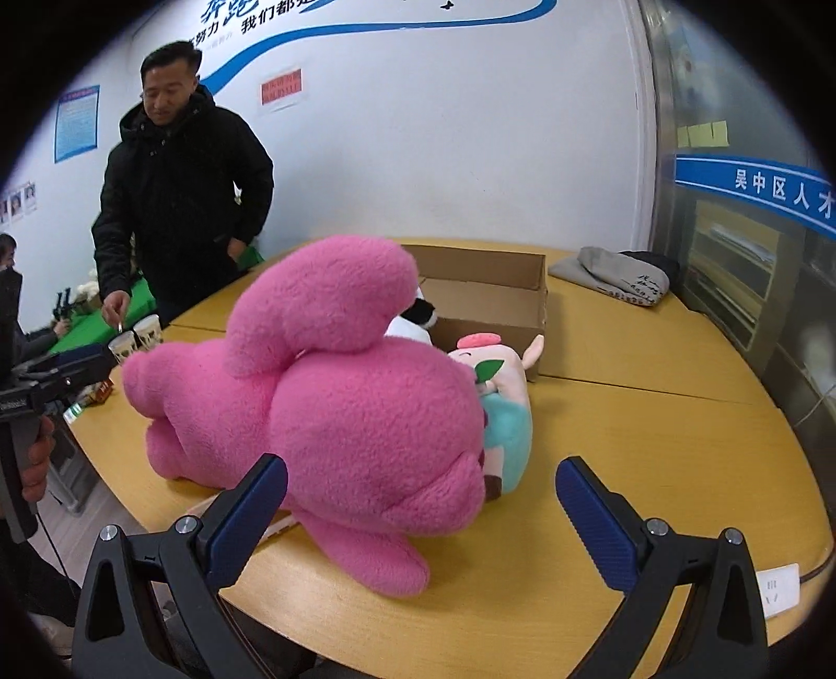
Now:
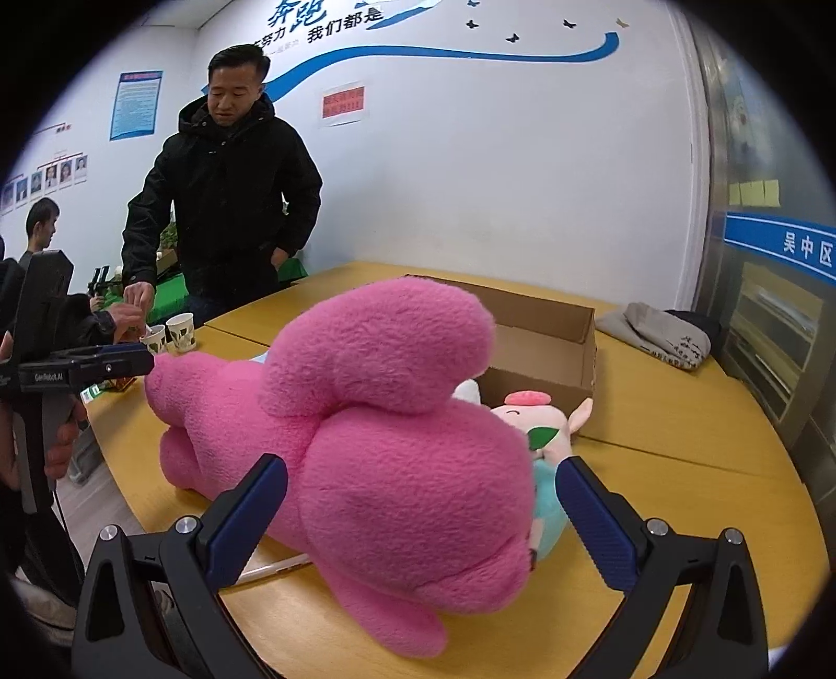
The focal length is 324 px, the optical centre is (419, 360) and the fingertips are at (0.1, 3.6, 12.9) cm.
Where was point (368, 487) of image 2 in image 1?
[322, 420]
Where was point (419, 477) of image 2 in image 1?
[363, 403]
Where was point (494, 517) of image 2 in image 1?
[437, 434]
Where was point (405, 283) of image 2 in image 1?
[334, 239]
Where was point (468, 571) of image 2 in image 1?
[424, 489]
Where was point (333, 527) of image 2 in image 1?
[301, 467]
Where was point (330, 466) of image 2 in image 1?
[290, 409]
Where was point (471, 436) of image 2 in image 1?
[406, 363]
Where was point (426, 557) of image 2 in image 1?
[383, 478]
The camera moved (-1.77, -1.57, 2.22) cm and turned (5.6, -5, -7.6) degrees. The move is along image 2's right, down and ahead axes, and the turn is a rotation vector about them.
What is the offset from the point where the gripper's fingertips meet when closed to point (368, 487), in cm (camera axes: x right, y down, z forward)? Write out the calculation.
In image 1: (322, 420)
Lens distortion: too large to triangulate
Estimated depth ≈ 13.3 cm
Right of the camera ≈ -2.2 cm
Down from the camera ≈ 5.6 cm
From the fingertips = (right, down, depth) − fingertips = (-2.2, 5.6, 13.3) − (0.1, 3.6, 12.9) = (-2.3, 2.0, 0.4) cm
Would the fingertips close on that exact spot? no
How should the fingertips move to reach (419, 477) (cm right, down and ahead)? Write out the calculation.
In image 1: (363, 403)
Lens distortion: too large to triangulate
Estimated depth ≈ 13.1 cm
Right of the camera ≈ 0.0 cm
Down from the camera ≈ 4.9 cm
From the fingertips = (right, down, depth) − fingertips = (0.0, 4.9, 13.1) − (0.1, 3.6, 12.9) = (-0.1, 1.3, 0.2) cm
Would the fingertips close on that exact spot? maybe
